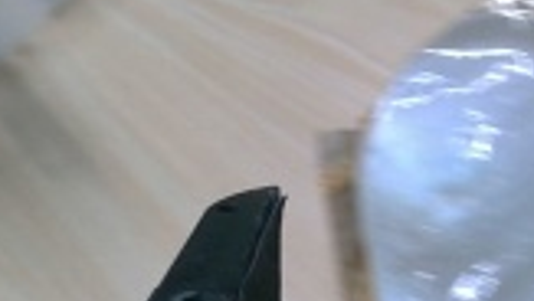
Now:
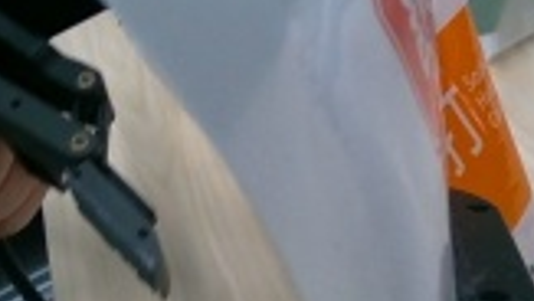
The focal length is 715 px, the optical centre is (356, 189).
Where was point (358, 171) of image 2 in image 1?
moved
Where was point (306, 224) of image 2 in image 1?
moved
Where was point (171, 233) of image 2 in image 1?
out of view
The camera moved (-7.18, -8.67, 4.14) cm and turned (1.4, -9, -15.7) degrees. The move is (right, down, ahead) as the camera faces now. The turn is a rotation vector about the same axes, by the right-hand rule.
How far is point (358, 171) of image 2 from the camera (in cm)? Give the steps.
Same point in image 1: it moved, so can't triangulate
Depth by eye ≈ 6.3 cm
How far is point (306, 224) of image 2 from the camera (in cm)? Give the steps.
Same point in image 1: it moved, so can't triangulate
Depth by eye ≈ 6.0 cm
